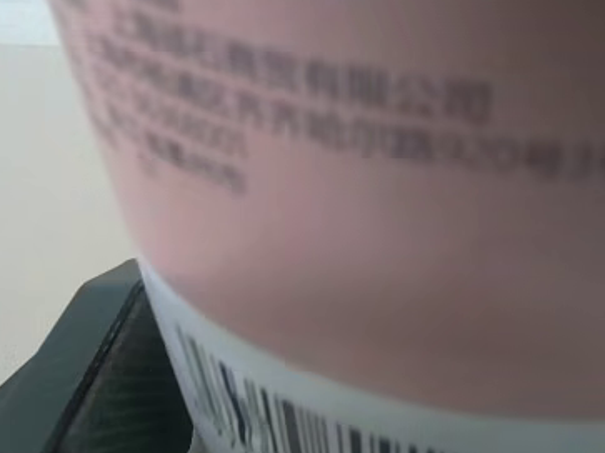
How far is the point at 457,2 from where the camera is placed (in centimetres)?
3.2

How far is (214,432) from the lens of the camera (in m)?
0.060

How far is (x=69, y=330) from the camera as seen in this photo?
0.068m

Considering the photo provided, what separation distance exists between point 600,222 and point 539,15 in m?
0.013

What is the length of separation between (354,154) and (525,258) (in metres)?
0.012

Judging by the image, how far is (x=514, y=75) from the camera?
33 mm

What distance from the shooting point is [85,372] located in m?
0.064

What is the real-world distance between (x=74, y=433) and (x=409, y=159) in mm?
41

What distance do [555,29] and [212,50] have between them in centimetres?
1.9

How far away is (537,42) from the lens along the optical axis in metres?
0.032

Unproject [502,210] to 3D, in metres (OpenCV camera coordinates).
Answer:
(0.012, -0.001, 0.037)

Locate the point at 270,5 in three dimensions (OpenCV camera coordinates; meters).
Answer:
(-0.002, -0.012, 0.036)

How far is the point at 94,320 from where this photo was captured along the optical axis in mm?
69

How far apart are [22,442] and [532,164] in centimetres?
4.9

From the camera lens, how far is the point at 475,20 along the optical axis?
32 mm

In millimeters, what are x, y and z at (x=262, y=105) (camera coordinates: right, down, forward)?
(-2, -7, 39)

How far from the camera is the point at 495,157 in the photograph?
0.036 metres

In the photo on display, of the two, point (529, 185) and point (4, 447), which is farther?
point (4, 447)

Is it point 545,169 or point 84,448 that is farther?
point 84,448
